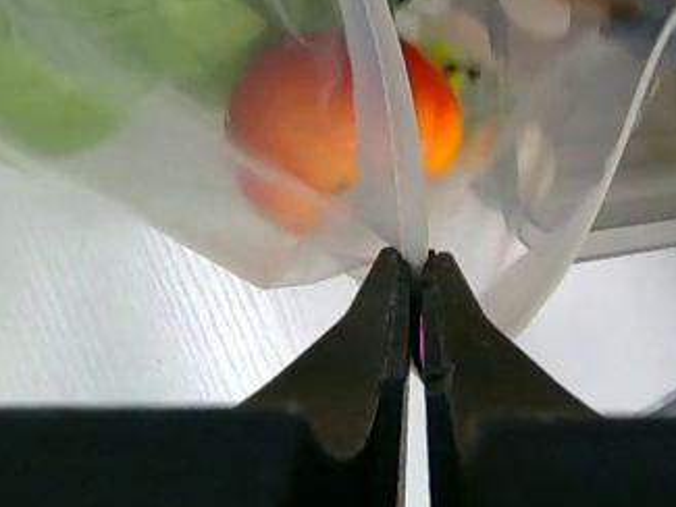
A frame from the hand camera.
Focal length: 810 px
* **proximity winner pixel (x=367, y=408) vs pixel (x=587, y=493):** pixel (x=587, y=493)
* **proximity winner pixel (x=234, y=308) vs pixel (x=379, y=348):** pixel (x=379, y=348)
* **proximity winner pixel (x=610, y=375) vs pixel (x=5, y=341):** pixel (x=5, y=341)
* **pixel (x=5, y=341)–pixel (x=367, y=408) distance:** 35.6cm
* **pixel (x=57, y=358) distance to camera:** 40.9cm
